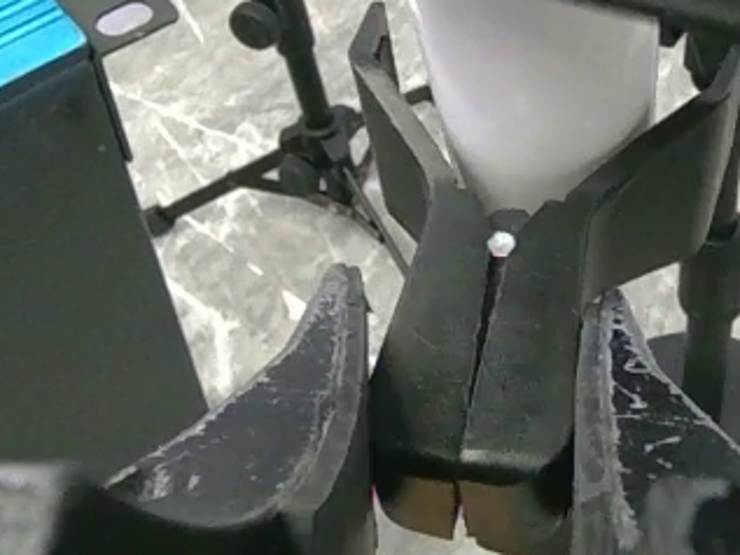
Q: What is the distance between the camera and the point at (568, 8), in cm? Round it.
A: The distance from the camera to the point at (568, 8) is 12 centimeters.
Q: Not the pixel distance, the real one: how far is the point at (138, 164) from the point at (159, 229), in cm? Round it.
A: The point at (138, 164) and the point at (159, 229) sit about 6 centimeters from each other.
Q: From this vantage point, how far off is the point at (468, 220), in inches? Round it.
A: From the viewpoint of this photo, the point at (468, 220) is 5 inches away.
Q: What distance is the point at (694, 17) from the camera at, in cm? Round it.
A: In camera coordinates, the point at (694, 17) has a depth of 8 centimeters.
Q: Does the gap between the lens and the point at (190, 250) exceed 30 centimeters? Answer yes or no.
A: Yes
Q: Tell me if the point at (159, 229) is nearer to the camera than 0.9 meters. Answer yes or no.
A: Yes
